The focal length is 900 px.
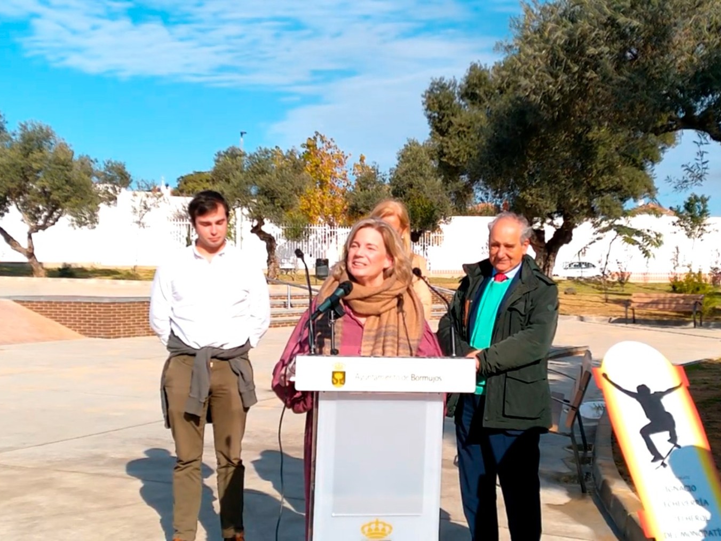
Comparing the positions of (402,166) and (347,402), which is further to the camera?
(402,166)

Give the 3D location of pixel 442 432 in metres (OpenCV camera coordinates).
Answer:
(0.29, 0.57, 3.15)

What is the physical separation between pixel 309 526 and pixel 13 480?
3.84m

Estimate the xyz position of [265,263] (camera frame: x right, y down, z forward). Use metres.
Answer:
(-4.16, -0.33, 39.68)

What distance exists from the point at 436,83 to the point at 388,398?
27347 mm

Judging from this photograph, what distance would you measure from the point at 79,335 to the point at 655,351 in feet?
45.7

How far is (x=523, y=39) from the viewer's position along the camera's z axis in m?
8.86

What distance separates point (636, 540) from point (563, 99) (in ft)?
16.1

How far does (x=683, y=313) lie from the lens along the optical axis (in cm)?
2493

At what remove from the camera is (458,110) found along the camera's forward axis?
29401mm

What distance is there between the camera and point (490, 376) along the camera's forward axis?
3.94 m

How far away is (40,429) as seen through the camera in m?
8.19

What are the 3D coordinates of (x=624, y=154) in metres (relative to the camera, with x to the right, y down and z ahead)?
(2.65, -1.17, 8.87)

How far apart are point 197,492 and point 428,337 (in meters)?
1.64

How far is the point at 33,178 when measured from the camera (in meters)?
35.5

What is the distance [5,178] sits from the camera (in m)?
34.8

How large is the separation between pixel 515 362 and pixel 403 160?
109 ft

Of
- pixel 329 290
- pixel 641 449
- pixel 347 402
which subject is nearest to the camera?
pixel 347 402

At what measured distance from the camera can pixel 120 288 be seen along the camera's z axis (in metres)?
29.1

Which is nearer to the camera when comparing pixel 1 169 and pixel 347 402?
pixel 347 402

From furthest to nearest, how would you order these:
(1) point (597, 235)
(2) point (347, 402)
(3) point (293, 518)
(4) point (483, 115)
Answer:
(1) point (597, 235) → (4) point (483, 115) → (3) point (293, 518) → (2) point (347, 402)

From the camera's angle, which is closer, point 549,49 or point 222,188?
point 549,49

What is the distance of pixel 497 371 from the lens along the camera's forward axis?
386 cm
